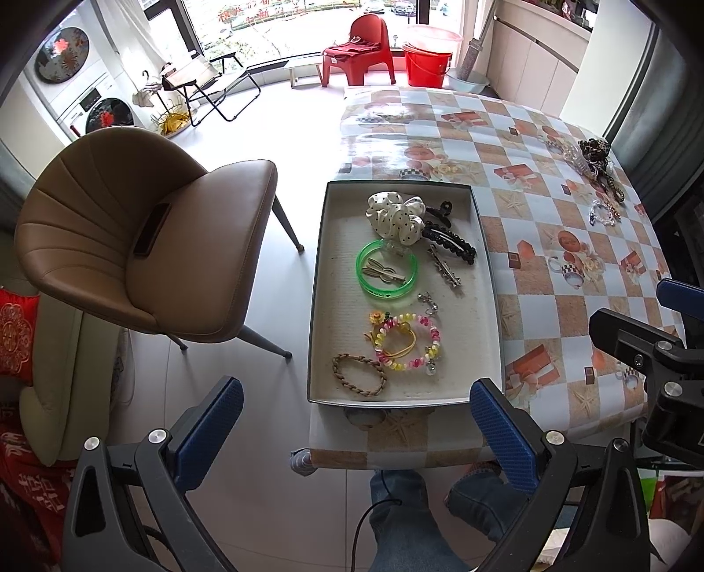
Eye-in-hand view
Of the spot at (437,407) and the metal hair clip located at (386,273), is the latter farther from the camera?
Yes.
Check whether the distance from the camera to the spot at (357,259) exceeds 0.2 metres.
Yes.
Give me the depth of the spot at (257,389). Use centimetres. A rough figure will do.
86 centimetres.
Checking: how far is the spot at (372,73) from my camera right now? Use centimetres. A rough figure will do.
152 centimetres.
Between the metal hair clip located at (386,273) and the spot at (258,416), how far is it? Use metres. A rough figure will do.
0.75 metres.
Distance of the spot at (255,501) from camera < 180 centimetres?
Yes.
